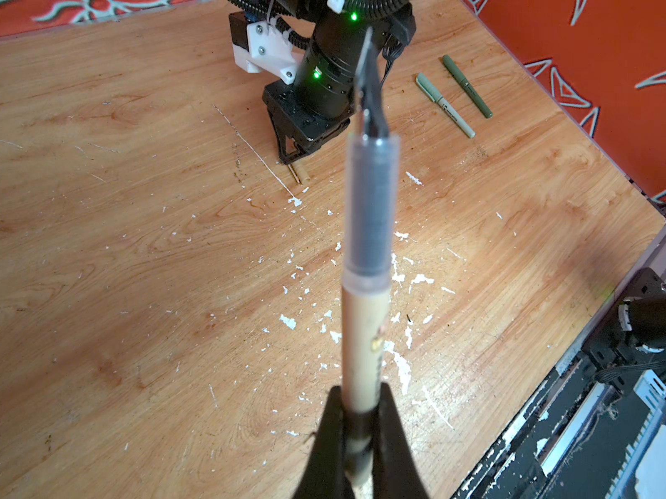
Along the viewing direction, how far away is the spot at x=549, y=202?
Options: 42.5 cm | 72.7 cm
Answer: 42.5 cm
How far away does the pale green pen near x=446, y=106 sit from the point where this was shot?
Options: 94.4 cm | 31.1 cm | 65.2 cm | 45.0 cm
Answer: 45.0 cm
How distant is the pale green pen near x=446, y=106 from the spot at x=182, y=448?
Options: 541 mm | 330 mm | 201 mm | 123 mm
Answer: 541 mm
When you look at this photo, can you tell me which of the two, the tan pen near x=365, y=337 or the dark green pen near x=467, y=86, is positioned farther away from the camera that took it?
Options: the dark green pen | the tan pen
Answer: the dark green pen
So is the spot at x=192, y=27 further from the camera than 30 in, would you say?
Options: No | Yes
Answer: No
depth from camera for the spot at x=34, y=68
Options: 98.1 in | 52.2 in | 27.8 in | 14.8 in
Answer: 14.8 in
